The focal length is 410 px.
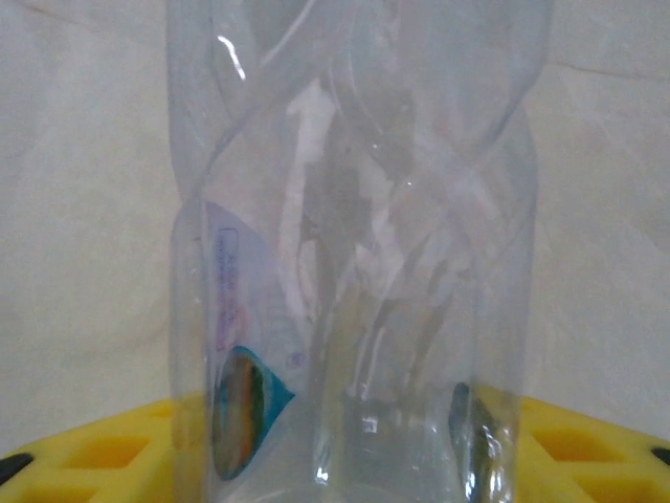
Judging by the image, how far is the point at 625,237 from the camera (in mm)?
109

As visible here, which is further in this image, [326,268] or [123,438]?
[326,268]

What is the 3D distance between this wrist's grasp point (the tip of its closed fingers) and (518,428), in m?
0.039

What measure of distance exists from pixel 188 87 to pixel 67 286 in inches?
2.33

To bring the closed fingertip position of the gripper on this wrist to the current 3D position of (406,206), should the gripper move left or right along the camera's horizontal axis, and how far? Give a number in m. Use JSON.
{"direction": "right", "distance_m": 0.018}

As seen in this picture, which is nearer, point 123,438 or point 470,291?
point 123,438

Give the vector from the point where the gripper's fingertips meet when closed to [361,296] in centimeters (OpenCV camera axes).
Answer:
(0.7, -2.4, 1.4)

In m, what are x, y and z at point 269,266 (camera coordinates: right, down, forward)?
(-0.016, 0.004, 0.107)

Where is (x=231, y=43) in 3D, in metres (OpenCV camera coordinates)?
(-0.024, -0.051, 0.099)

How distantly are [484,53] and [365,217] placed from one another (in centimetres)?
5.0

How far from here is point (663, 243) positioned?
110mm

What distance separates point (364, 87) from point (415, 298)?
2.17 inches

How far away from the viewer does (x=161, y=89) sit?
9.9 cm

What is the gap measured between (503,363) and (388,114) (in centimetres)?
7.3

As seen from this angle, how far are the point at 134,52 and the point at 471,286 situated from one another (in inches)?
4.04

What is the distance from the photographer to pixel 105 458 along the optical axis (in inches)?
2.80

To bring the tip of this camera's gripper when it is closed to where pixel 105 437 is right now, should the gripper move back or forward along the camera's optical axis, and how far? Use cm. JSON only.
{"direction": "back", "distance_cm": 2.3}

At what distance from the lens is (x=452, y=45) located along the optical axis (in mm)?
101

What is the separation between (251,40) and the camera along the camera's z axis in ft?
0.327

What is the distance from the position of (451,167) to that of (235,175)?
2.17 inches

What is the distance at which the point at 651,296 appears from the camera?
0.111m

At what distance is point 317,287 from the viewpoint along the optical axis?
0.349ft

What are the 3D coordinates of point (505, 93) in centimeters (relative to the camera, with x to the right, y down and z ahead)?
(4.4, -4.0, 10.3)

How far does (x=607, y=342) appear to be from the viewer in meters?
0.113

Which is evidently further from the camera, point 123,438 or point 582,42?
point 582,42
